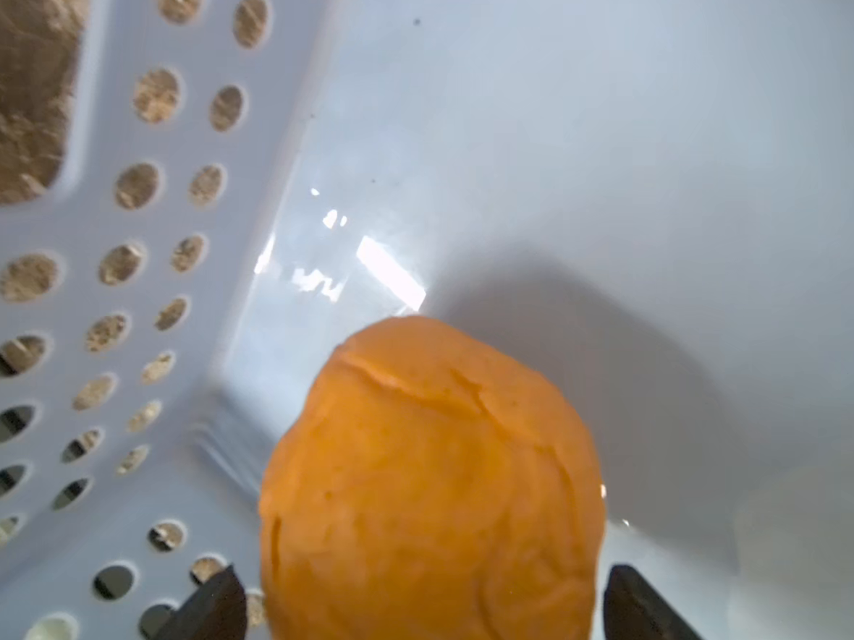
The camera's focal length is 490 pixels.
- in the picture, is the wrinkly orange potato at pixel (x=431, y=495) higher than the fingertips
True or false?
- true
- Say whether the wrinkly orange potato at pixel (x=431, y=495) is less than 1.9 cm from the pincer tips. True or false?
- false
